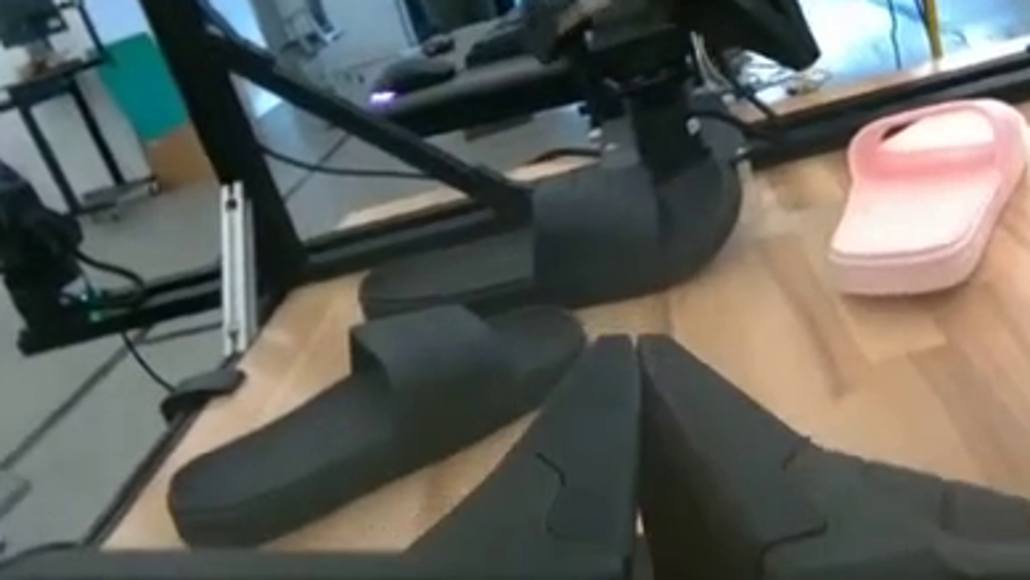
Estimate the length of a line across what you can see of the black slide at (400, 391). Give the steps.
True size ~ 23.6 cm
Opposite edges: (171, 501), (565, 313)
Apparent size = sqrt((565 - 171)**2 + (501 - 313)**2) = 437 px
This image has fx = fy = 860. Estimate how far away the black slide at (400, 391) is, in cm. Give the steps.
Distance from the camera = focal length * true size / apparent size = 860 * 23.6 / 437 = 46.4 cm
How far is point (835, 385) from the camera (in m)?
0.424
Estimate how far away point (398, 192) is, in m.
0.890
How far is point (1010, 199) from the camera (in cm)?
54.4
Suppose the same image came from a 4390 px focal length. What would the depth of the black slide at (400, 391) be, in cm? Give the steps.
Distance from the camera = focal length * true size / apparent size = 4390 * 23.6 / 437 = 237.1 cm
